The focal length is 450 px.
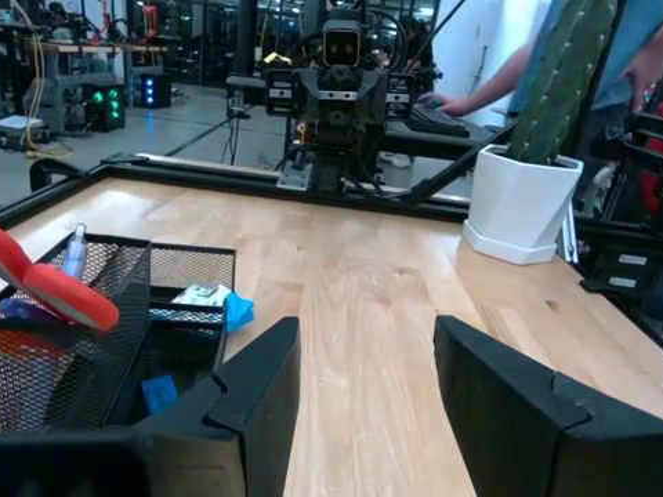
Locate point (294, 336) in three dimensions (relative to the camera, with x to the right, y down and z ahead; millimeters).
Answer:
(-8, 18, 93)

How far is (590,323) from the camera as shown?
1.590 ft

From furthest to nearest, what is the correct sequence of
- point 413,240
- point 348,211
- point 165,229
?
point 348,211 → point 413,240 → point 165,229

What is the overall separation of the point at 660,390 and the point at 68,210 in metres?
0.680

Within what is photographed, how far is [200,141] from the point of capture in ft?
15.658

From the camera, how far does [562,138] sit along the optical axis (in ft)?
1.914

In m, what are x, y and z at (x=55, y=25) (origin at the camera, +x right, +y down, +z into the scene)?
(-2.649, -2.144, 4.221)

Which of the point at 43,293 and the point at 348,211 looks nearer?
the point at 43,293

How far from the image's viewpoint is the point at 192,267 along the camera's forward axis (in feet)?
1.422

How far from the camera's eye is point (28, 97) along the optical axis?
4107 millimetres

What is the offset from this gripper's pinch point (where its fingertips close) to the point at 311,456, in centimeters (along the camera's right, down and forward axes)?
(-2.0, 10.9, 16.7)

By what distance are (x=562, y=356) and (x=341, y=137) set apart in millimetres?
451

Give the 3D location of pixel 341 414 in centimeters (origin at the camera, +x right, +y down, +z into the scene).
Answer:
(0.7, 11.7, 31.3)

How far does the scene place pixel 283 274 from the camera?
499 mm

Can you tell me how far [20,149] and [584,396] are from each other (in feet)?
15.225

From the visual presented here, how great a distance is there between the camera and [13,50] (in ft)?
12.472

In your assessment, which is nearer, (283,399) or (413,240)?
(283,399)

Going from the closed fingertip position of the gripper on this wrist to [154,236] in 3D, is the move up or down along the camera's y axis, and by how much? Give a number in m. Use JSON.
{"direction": "up", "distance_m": 0.034}

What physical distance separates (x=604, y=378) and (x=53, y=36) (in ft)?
17.135

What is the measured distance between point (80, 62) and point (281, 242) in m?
5.153

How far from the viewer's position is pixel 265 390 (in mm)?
69

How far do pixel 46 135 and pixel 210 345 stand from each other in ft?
15.325

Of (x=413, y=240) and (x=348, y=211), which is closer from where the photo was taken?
(x=413, y=240)

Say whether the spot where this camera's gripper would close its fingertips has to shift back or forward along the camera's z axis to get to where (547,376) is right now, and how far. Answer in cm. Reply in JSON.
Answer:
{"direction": "back", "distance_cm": 3.7}

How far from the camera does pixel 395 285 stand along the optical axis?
1.673 ft

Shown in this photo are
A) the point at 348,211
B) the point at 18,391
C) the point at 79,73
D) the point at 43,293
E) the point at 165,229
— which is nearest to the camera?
the point at 43,293

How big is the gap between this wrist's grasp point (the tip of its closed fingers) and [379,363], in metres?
0.276
